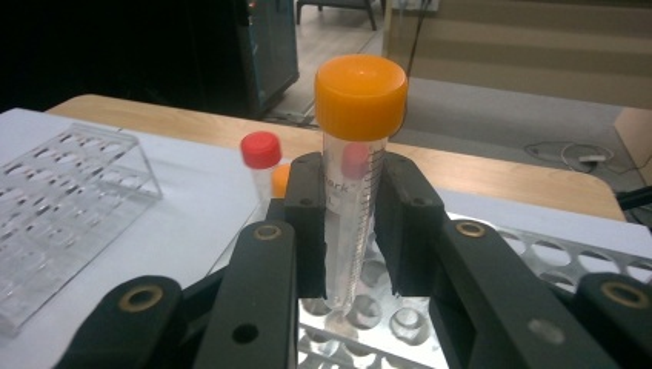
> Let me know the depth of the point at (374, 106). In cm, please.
6.4 cm.
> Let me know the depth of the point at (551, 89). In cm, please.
126.9 cm.
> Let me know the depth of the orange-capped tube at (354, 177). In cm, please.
7.9 cm.
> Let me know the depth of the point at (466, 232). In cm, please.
7.2 cm.
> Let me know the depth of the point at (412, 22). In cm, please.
128.7 cm.
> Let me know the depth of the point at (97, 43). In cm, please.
129.1 cm.
